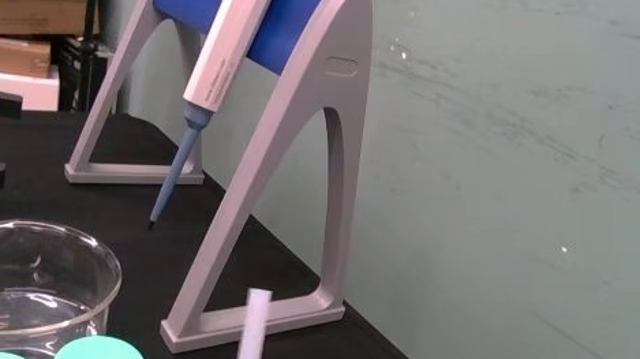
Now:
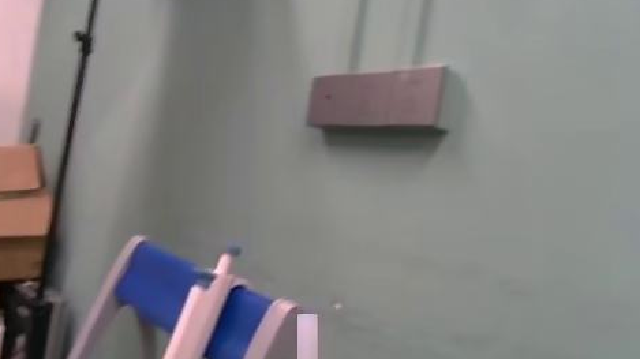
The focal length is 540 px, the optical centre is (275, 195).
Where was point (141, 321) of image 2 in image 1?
[184, 46]
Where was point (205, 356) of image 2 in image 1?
[248, 55]
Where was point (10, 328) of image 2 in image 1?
[65, 83]
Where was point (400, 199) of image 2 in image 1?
out of view
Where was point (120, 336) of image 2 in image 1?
[172, 93]
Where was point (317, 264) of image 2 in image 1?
[385, 7]
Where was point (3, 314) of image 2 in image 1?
[57, 69]
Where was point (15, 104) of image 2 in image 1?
out of view
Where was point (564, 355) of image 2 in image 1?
out of view
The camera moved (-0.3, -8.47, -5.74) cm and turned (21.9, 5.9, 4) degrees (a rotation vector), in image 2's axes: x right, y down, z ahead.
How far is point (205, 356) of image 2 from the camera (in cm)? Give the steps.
Same point in image 1: (248, 55)
Lens distortion: small
Without the rotation = (248, 55) rotated by (-21.9, -5.9, -4) degrees = (190, 269)
Shift in y = 269 - 356 = -87 px
Pixels from centre = 269 - 195 = 74 px
Depth = (focal length × move down - pixels from centre × move ahead) / shift = (540 × (-8.47) - 74 × (-5.74)) / (-87) = (-4573.8 - (-424.76)) / (-87) = -4149.04 / (-87) = 47.7 cm
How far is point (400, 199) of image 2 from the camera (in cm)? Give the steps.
Same point in image 1: out of view, so can't triangulate
Estimated depth ≈ 81.0 cm
